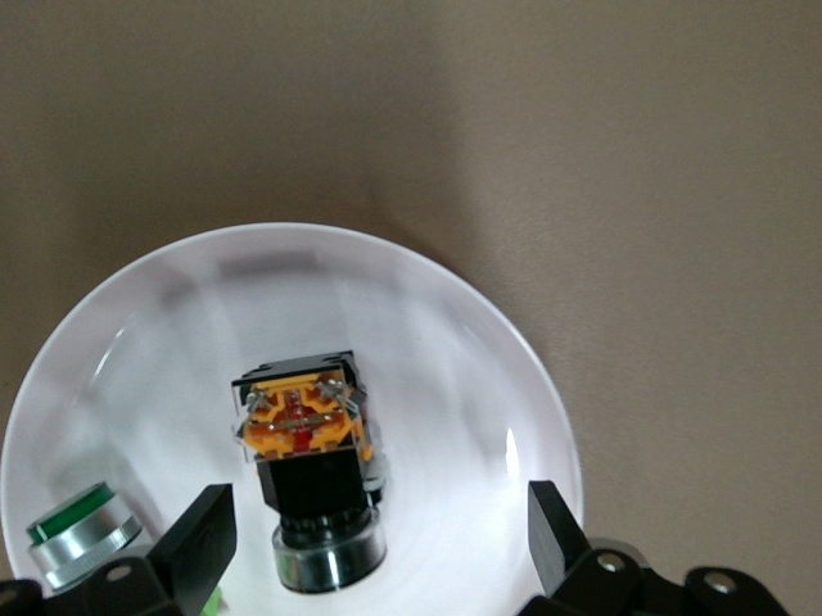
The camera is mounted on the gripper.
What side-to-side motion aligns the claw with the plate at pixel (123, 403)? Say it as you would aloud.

Eight centimetres left

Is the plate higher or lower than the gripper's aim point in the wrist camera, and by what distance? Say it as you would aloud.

Three centimetres up

